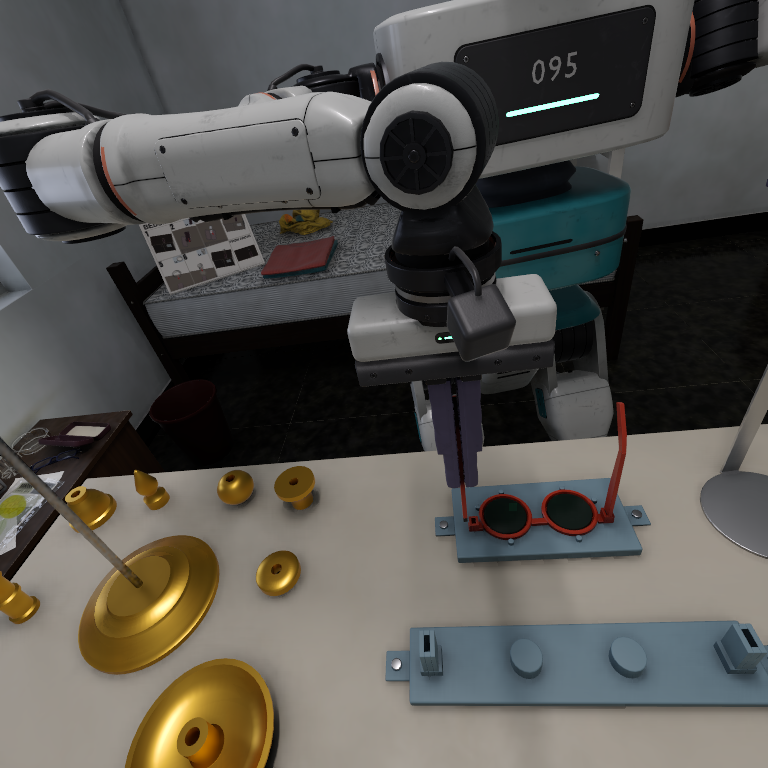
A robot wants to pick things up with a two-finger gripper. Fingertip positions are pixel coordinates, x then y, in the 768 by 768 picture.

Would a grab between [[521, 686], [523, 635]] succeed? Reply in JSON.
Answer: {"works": true}

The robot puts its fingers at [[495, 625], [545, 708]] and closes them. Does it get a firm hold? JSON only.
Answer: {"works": true}

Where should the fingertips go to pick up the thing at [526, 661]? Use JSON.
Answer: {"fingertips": [[497, 652], [555, 669]]}

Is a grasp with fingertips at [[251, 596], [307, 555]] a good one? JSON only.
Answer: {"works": true}

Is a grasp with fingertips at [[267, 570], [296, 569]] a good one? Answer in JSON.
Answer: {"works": false, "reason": "too_narrow"}

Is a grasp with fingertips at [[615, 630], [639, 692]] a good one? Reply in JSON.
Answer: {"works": true}

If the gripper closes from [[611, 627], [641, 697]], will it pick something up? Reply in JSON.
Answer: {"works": true}

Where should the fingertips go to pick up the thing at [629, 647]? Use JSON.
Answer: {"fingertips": [[596, 639], [658, 682]]}

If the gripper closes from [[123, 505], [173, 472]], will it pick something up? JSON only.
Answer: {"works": true}

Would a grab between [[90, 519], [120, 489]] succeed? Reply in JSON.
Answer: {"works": false, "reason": "misses"}

